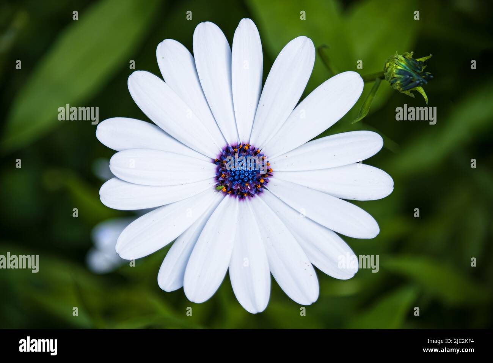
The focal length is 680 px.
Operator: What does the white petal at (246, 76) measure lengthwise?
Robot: around 2.7 centimetres
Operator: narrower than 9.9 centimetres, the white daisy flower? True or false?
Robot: true
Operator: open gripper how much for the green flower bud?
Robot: around 1.0 centimetres
